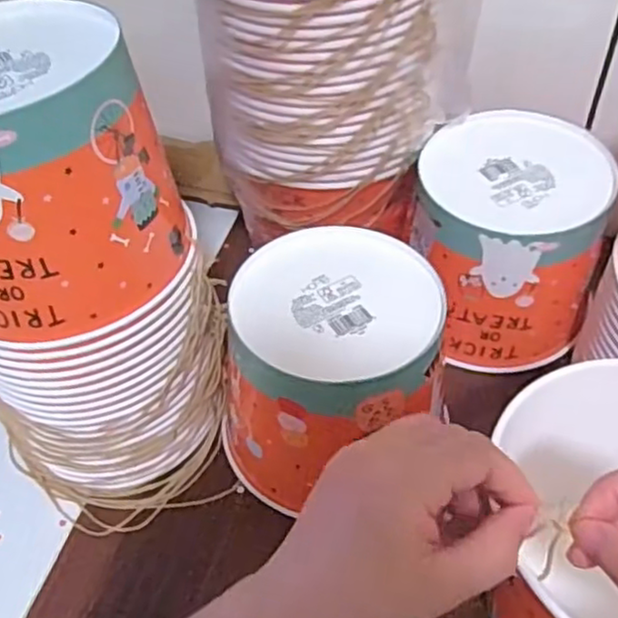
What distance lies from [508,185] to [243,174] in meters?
0.19

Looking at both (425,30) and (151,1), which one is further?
(151,1)

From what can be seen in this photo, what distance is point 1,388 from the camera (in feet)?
1.39

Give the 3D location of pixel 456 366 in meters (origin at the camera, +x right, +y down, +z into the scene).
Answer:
(0.113, 0.044, 0.549)

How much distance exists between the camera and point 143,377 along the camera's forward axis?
1.391 feet

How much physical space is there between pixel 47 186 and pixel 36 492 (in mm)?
264

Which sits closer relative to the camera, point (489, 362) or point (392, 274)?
point (392, 274)

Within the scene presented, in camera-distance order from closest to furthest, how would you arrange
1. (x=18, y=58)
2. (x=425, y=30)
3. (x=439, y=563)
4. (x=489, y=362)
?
(x=439, y=563) → (x=18, y=58) → (x=425, y=30) → (x=489, y=362)

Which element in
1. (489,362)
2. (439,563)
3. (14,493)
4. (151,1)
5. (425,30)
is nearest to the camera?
(439,563)

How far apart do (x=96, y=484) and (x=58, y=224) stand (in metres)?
0.23

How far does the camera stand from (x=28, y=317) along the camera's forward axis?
35.8 cm

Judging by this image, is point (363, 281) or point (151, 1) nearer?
point (363, 281)

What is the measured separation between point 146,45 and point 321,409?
0.46 m

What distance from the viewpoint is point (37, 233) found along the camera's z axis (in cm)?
32.5

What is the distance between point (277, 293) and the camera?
438mm

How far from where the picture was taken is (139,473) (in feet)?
1.58

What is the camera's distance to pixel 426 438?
28.5 cm

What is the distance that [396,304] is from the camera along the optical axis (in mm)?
429

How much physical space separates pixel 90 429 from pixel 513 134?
37.3 cm

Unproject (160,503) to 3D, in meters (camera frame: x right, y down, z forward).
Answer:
(-0.106, 0.137, 0.477)

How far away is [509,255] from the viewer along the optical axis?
1.533ft

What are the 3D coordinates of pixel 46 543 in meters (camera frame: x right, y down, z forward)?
(-0.182, 0.162, 0.457)

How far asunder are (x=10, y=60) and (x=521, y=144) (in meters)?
0.36
